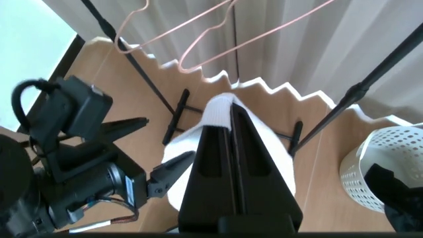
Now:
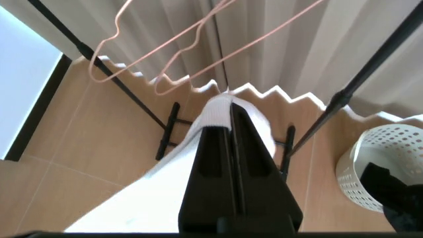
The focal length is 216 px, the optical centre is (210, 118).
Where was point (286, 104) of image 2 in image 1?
[295, 101]
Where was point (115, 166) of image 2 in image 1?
[123, 147]
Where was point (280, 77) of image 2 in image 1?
[291, 75]
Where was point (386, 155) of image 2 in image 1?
[392, 158]
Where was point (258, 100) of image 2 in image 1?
[267, 96]
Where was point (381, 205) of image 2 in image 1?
[383, 204]
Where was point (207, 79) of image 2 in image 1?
[218, 69]
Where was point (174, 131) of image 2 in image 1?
[182, 117]
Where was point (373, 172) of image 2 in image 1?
[376, 173]
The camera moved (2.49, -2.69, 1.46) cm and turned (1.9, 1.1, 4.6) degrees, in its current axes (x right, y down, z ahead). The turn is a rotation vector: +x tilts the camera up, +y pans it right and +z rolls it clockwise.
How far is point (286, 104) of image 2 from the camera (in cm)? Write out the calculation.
In image 1: (295, 101)
Lens distortion: small
Corrected for the turn = (295, 101) rotated by (-1.9, -1.1, -4.6) degrees = (289, 102)
Shift in x = 289 - 286 = 3 px, too small to triangulate
Depth ≈ 135.5 cm
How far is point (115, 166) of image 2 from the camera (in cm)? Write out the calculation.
In image 1: (123, 147)
Lens distortion: small
Corrected for the turn = (123, 147) rotated by (-1.9, -1.1, -4.6) degrees = (121, 162)
Shift in x = 121 - 115 = 6 px, too small to triangulate
Depth ≈ 139.6 cm
